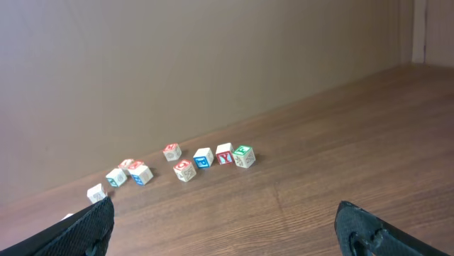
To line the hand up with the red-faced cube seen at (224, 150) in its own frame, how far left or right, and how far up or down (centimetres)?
The alignment correction needed for the red-faced cube seen at (224, 150) in the gripper's own frame is 0.3 centimetres to the left and 16.4 centimetres down.
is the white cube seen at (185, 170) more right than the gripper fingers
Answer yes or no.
no
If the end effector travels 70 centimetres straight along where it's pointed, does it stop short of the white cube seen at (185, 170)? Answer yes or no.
no
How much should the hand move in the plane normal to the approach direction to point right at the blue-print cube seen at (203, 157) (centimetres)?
The gripper should go 4.5 centimetres to the left and 18.2 centimetres down.
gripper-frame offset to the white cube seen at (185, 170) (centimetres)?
Measured from the fingertips in the gripper's frame, the white cube seen at (185, 170) lies 8.0 centimetres to the left, 19.6 centimetres down and 30.9 centimetres forward.
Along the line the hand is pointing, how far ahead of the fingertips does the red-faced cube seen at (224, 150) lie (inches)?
13.1 inches from the fingertips.
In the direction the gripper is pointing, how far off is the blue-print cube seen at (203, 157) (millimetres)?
333 millimetres.
